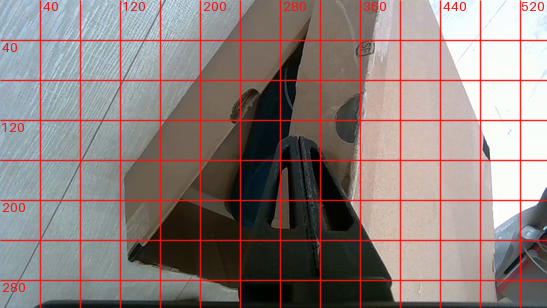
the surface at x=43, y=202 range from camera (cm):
29.9
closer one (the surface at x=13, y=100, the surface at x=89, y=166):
surface at x=13, y=100
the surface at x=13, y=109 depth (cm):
24.7
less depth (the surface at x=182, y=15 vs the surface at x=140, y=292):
surface at x=182, y=15
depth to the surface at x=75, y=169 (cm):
29.4
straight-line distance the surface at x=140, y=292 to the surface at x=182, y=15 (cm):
38.2
